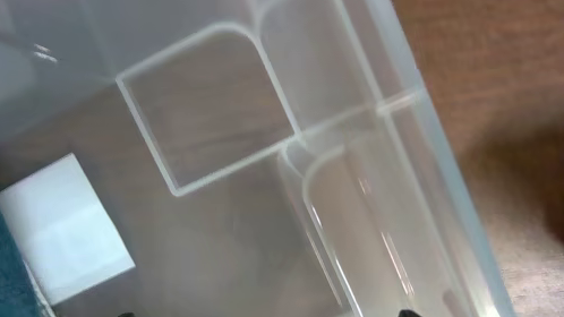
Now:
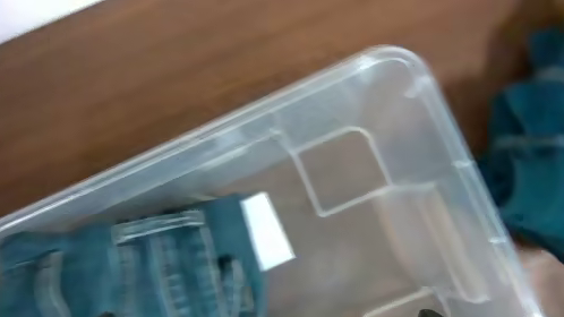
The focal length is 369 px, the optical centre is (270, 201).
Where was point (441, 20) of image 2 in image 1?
out of view
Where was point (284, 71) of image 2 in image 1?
out of view
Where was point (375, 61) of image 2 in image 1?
out of view
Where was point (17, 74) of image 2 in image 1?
out of view
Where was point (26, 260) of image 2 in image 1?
out of view
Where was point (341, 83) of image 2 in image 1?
out of view
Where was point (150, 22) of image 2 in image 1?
out of view
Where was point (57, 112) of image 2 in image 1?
out of view
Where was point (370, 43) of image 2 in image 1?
out of view
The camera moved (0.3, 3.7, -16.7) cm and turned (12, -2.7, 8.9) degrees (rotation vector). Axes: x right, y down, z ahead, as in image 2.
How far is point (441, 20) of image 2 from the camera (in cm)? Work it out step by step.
Match in image 1: out of view, so can't triangulate
Depth by eye ≈ 36.4 cm
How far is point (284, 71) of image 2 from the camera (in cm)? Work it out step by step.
Match in image 1: out of view, so can't triangulate
Depth by eye ≈ 37.6 cm
